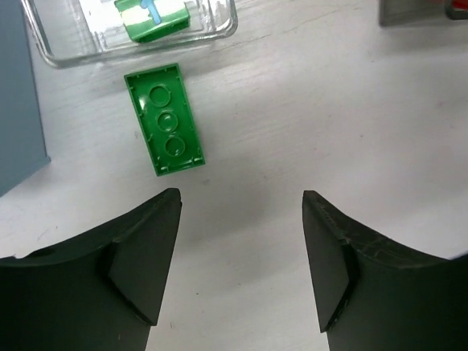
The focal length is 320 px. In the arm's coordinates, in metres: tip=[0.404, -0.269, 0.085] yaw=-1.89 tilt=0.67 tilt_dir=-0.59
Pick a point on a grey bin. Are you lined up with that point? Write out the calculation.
Grey bin: pixel (24, 156)
Where the gripper would land, going straight down: (223, 161)
Error right in the image ≈ -0.109 m
Error up in the image ≈ 0.015 m
Image right, in the arm's axes = (cos(yaw), sin(yaw)) = (cos(-1.89), sin(-1.89)) = (-0.314, -0.949)
Image up, in the arm's axes = (-sin(yaw), cos(yaw)) = (0.949, -0.314)
Move = error right × image right + error up × image up = -0.109 × (-0.314, -0.949) + 0.015 × (0.949, -0.314) = (0.048, 0.099) m
Target = tip + move = (0.404, -0.269) + (0.048, 0.099) = (0.452, -0.170) m
Distance to move = √(0.048² + 0.099²) = 0.110 m
Lined up (within 0.02 m)? 0.110 ≥ 0.02, so no
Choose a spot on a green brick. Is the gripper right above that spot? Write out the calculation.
Green brick: pixel (156, 89)
Where the gripper would land, going straight down: (223, 161)
Error right in the image ≈ -0.040 m
Error up in the image ≈ 0.049 m
Image right, in the arm's axes = (cos(yaw), sin(yaw)) = (cos(-1.89), sin(-1.89)) = (-0.314, -0.949)
Image up, in the arm's axes = (-sin(yaw), cos(yaw)) = (0.949, -0.314)
Move = error right × image right + error up × image up = -0.040 × (-0.314, -0.949) + 0.049 × (0.949, -0.314) = (0.059, 0.023) m
Target = tip + move = (0.404, -0.269) + (0.059, 0.023) = (0.463, -0.246) m
Distance to move = √(0.059² + 0.023²) = 0.063 m
Lined up (within 0.02 m)? 0.063 ≥ 0.02, so no
